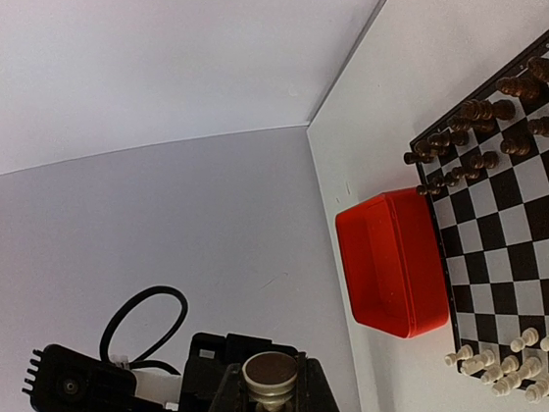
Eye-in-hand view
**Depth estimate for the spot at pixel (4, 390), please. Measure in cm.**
56.9 cm.

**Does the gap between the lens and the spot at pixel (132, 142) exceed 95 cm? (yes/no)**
No.

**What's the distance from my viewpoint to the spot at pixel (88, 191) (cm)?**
71.9 cm.

